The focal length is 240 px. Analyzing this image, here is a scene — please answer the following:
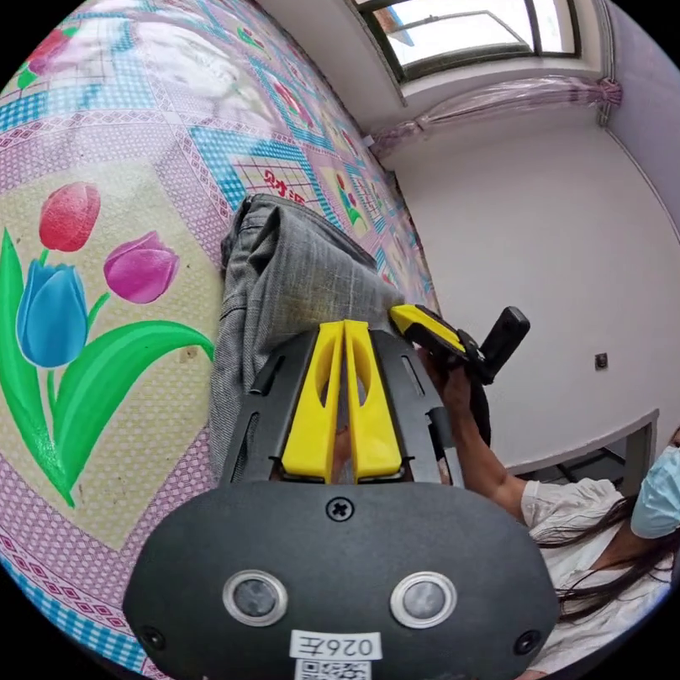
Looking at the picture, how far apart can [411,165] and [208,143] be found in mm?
1825

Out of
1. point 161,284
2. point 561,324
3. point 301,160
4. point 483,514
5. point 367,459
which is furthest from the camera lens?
point 561,324

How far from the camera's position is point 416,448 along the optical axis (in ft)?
0.22

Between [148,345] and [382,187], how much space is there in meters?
1.28

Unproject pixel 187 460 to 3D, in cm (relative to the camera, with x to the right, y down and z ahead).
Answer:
(-7.9, 6.3, 10.0)

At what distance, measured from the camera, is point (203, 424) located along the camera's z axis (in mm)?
115

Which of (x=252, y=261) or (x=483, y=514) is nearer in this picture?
(x=483, y=514)

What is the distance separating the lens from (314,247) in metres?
0.14

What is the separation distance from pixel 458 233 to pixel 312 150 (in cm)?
128.9

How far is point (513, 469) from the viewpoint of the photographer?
101.9 centimetres

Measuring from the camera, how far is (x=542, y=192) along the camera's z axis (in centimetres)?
99.0

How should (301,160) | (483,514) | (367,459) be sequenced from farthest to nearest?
(301,160)
(367,459)
(483,514)

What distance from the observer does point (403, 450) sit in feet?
0.22

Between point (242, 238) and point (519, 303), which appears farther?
point (519, 303)

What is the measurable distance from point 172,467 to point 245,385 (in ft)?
0.19

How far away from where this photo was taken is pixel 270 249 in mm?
133

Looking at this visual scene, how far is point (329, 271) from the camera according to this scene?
14.7 centimetres

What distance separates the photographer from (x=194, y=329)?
12.6 centimetres

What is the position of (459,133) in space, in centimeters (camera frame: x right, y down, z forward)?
(78.7, -137.3, 107.7)

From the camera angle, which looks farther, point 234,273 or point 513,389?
point 513,389

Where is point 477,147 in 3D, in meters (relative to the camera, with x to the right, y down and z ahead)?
(0.987, -1.380, 1.174)

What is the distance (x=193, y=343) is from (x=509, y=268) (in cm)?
154.9

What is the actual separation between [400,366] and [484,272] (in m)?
1.47
